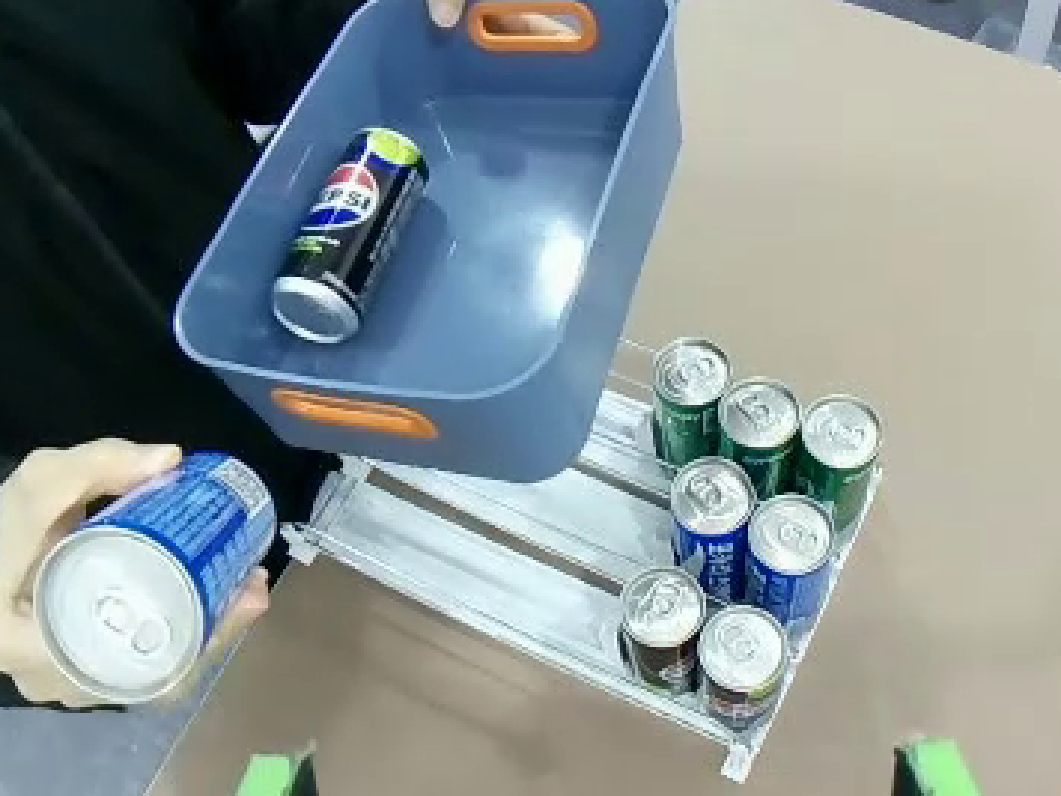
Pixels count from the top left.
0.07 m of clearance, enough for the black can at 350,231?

yes

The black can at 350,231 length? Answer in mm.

127 mm

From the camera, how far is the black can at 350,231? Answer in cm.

56.5 cm

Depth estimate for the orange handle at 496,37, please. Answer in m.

0.621 m

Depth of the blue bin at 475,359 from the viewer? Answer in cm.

58.1 cm

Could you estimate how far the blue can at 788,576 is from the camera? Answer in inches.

24.4 in

